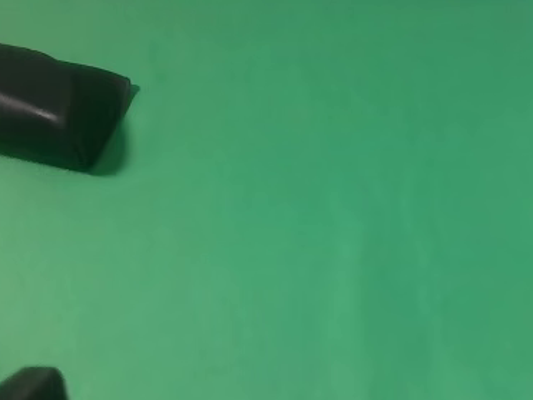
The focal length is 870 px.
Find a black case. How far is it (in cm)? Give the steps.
Location: (26, 103)
Edges: (1, 152), (25, 48)
Size in pixels = sqrt((25 - 1)^2 + (152 - 48)^2) = 107 px
Actual size: about 6.0 cm
Distance from the camera = focal length * actual size / size in pixels = 870 * 6.0 / 107 = 48.8 cm
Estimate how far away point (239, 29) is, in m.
0.583
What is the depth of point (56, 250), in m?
0.465
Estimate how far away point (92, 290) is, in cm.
44.7
